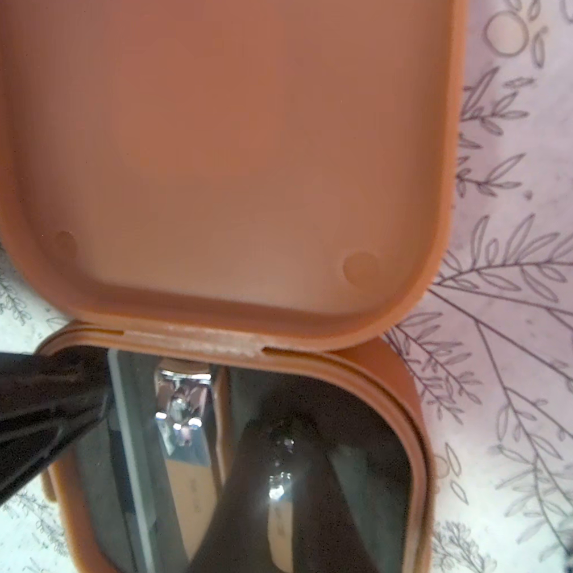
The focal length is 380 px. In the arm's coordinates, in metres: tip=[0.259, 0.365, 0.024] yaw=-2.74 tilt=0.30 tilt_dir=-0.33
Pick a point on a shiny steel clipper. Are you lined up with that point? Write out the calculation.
Shiny steel clipper: at (183, 426)
Spot straight below the gripper: (290, 417)
Gap right in the image ≈ -0.024 m
Gap up in the image ≈ 0.005 m (measured parallel to the ground, though from here the point appears below the landing spot)
Image right, in the arm's axes = (cos(yaw), sin(yaw)) = (cos(-2.74), sin(-2.74)) = (-0.920, -0.391)
Image up, in the arm's axes = (-sin(yaw), cos(yaw)) = (0.391, -0.920)
Move = gap right × image right + gap up × image up = -0.024 × (-0.920, -0.391) + 0.005 × (0.391, -0.920) = (0.024, 0.005) m
Target = tip + move = (0.259, 0.365) + (0.024, 0.005) = (0.283, 0.370) m
Distance to move = √(0.024² + 0.005²) = 0.025 m
Lined up (within 0.02 m)? 0.025 ≥ 0.02, so no
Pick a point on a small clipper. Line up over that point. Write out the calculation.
Small clipper: at (280, 535)
Spot straight below the gripper: (290, 417)
Gap right in the image ≈ -0.001 m
Gap up in the image ≈ -0.033 m
Image right, in the arm's axes = (cos(yaw), sin(yaw)) = (cos(-2.74), sin(-2.74)) = (-0.920, -0.391)
Image up, in the arm's axes = (-sin(yaw), cos(yaw)) = (0.391, -0.920)
Move = gap right × image right + gap up × image up = -0.001 × (-0.920, -0.391) + (-0.033) × (0.391, -0.920) = (-0.012, 0.031) m
Target = tip + move = (0.259, 0.365) + (-0.012, 0.031) = (0.247, 0.396) m
Distance to move = √((-0.012)² + 0.031²) = 0.033 m
Lined up before the move (within 0.02 m)? 0.033 ≥ 0.02, so no
